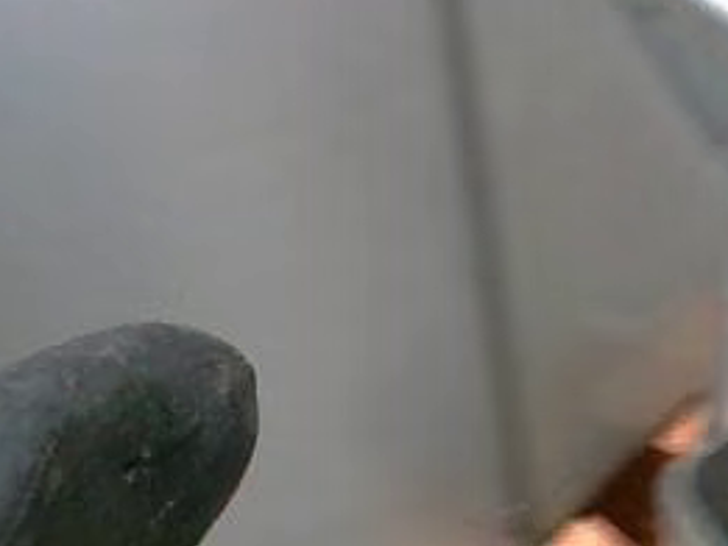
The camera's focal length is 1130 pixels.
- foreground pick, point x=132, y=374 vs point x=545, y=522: point x=132, y=374
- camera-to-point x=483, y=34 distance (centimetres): 57
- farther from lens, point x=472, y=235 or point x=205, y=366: point x=472, y=235
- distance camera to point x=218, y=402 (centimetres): 10
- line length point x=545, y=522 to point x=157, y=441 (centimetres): 73
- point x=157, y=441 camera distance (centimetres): 9
